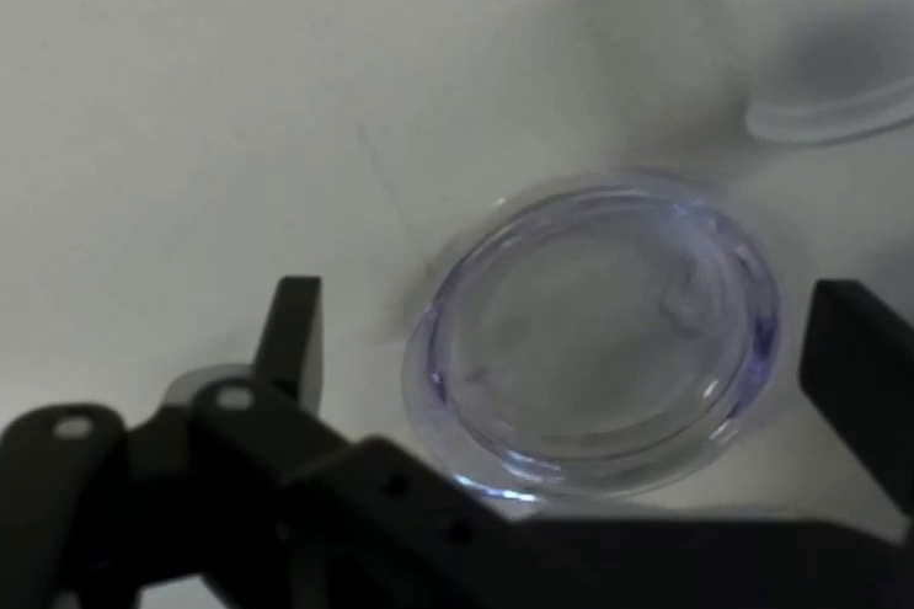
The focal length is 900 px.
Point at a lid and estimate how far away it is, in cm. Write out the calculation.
Location: (594, 341)
Opposite edges: (412, 342), (777, 327)
Apparent size = sqrt((777 - 412)**2 + (342 - 327)**2) = 365 px
True size ~ 8.2 cm
Depth = focal length * true size / apparent size = 900 * 8.2 / 365 = 20.2 cm
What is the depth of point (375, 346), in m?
0.20
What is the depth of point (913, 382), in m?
0.13
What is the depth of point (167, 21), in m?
0.17
